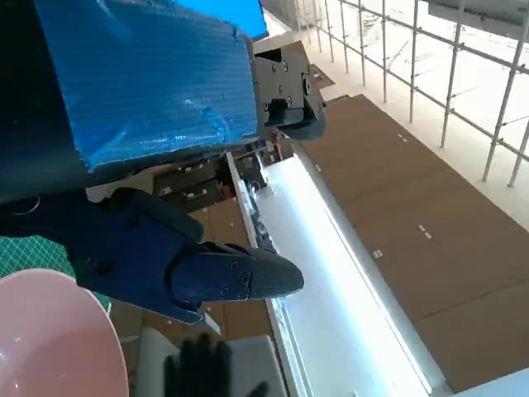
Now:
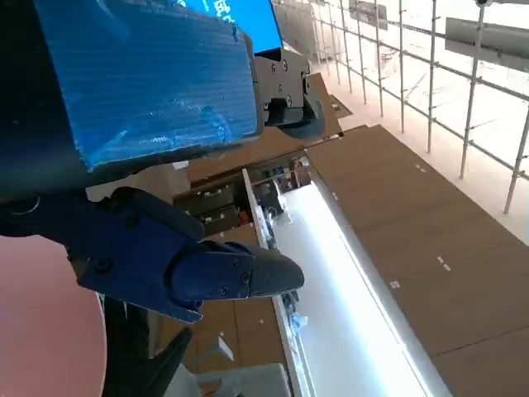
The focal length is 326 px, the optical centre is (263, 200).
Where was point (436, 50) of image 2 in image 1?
[418, 15]
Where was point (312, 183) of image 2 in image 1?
[294, 155]
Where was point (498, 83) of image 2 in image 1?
[480, 49]
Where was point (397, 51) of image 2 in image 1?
[380, 17]
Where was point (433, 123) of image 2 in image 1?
[415, 92]
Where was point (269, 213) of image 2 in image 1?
[252, 187]
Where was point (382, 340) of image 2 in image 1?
[365, 307]
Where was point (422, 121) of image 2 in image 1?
[404, 89]
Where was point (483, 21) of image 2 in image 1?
out of view
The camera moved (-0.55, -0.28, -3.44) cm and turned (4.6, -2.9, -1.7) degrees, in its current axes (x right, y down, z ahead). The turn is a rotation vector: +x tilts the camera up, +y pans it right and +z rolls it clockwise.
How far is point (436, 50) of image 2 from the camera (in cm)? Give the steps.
Same point in image 1: (418, 15)
Lens distortion: small
With the camera's turn undone = (418, 15) rotated by (-4.6, 2.9, 1.7) degrees = (437, 49)
Shift in x = 437 - 436 = 1 px, too small to triangulate
Depth by eye ≈ 321.7 cm
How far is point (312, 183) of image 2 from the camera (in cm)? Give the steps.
Same point in image 1: (294, 155)
Lens distortion: small
With the camera's turn undone = (294, 155) rotated by (-4.6, 2.9, 1.7) degrees = (311, 182)
Shift in x = 311 - 312 = -1 px, too small to triangulate
Depth by eye ≈ 368.6 cm
